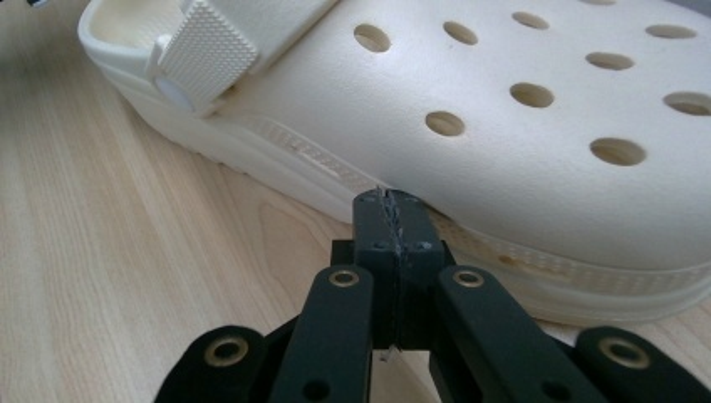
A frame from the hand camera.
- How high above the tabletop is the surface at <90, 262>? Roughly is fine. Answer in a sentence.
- It's 0 cm up.
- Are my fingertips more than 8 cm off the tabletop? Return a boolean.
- False
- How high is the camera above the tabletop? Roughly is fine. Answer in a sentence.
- The camera is at 14 cm.
